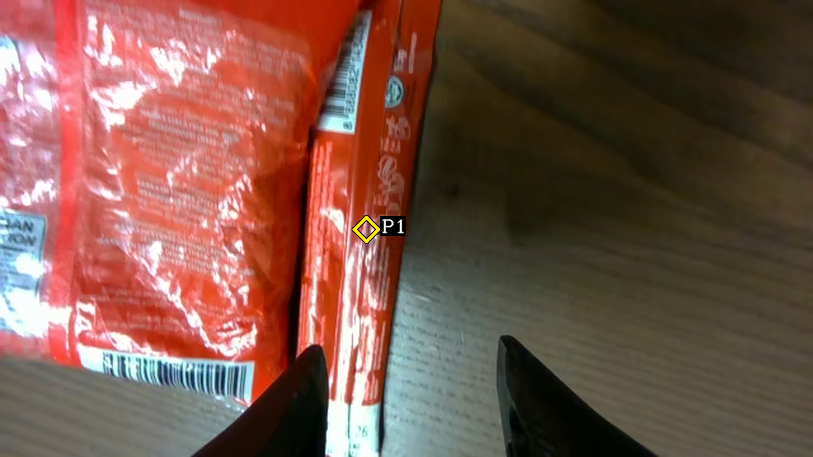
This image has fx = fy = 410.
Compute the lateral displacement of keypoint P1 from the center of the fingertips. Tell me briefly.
1.0 cm to the left, approximately.
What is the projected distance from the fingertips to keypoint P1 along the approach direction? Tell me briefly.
Something like 2.8 cm.
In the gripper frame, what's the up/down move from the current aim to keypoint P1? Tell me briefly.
Shift 2.5 cm up to line up.
